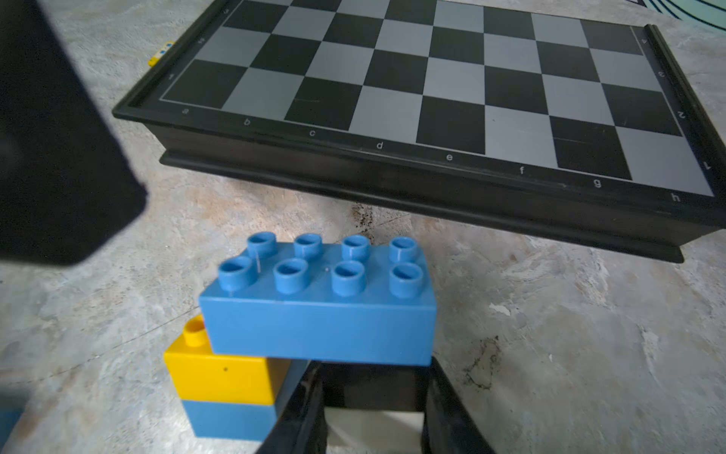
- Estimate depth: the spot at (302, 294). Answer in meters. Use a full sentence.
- The spot at (302, 294) is at a depth of 0.070 m.
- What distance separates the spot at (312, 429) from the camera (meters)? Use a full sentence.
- The spot at (312, 429) lies at roughly 0.061 m from the camera.
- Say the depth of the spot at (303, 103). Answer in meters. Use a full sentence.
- Looking through the camera, the spot at (303, 103) is about 0.153 m away.
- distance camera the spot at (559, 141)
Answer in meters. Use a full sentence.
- Relative to the camera, the spot at (559, 141) sits at a depth of 0.148 m.
